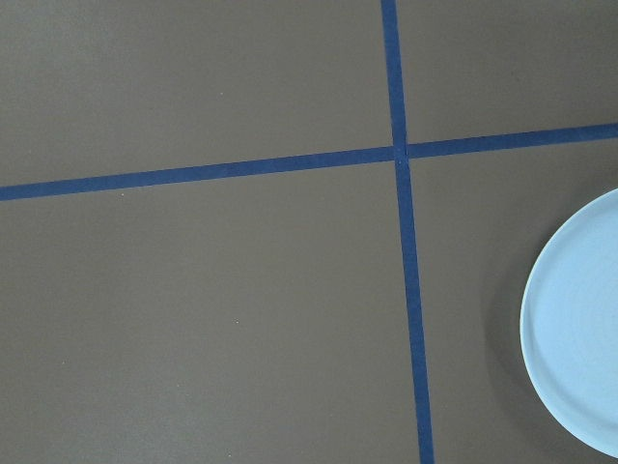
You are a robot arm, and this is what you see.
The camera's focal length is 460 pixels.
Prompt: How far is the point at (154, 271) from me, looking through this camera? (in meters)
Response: 0.331 m

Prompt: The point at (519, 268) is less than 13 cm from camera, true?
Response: Nope

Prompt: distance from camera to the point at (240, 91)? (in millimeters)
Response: 319 mm

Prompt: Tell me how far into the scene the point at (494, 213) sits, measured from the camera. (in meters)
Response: 0.313 m

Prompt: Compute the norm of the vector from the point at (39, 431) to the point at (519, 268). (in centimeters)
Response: 37.3 cm

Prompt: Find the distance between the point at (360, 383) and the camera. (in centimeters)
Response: 32.6 cm

